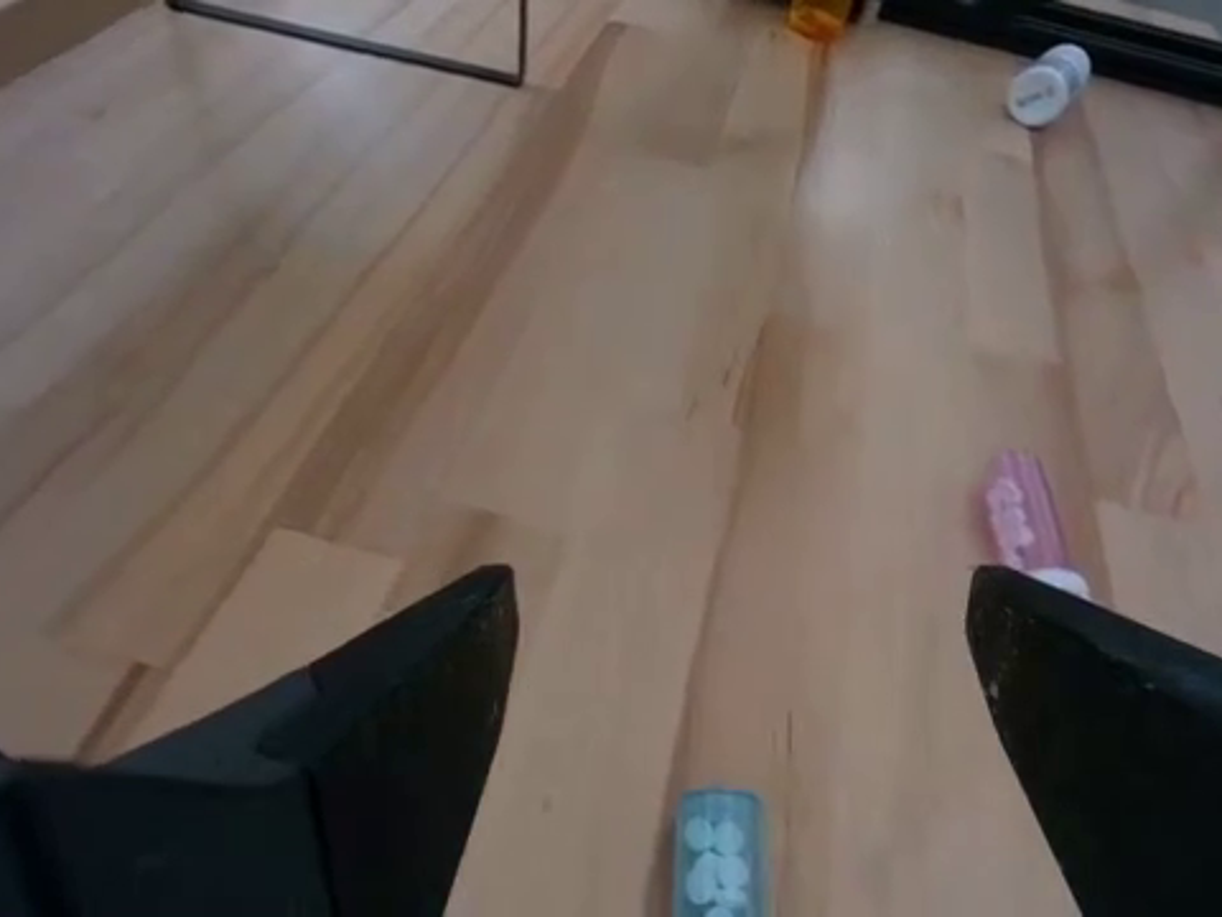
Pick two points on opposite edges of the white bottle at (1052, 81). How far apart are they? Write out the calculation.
Physical size ≈ 6.5 cm
Edge pixels: (1015, 119), (1083, 50)
Size in the image = √((1083 − 1015)² + (119 − 50)²) = 97 px
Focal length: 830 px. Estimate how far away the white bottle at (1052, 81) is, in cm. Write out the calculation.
Depth = focal length × physical size ÷ size in the image = 830 × 6.5 ÷ 97 = 55.6 cm
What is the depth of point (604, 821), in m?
0.216
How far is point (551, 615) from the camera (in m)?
0.252
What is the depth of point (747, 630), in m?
0.260
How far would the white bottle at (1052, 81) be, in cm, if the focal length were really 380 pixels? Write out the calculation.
Depth = focal length × physical size ÷ size in the image = 380 × 6.5 ÷ 97 = 25.5 cm
